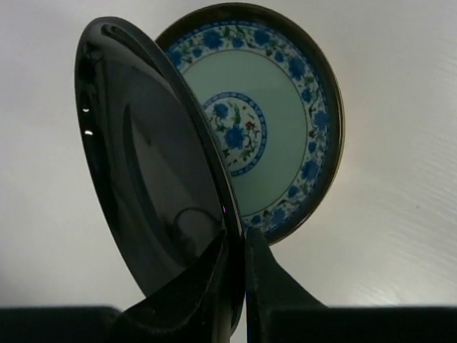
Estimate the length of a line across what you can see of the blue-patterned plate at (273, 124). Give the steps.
Real span ≈ 13.1 cm
Edge pixels: (220, 4), (316, 206)
Apparent span = √((316 − 220)² + (206 − 4)²) = 224 px
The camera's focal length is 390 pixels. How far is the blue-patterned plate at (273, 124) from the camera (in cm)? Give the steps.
Distance = focal length × real span ÷ apparent span = 390 × 13.1 ÷ 224 = 22.8 cm
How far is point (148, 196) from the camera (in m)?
0.207
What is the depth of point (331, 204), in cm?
24.6
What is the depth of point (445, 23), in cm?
21.2
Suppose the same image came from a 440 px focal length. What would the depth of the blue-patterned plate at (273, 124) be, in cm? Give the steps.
Distance = focal length × real span ÷ apparent span = 440 × 13.1 ÷ 224 = 25.7 cm
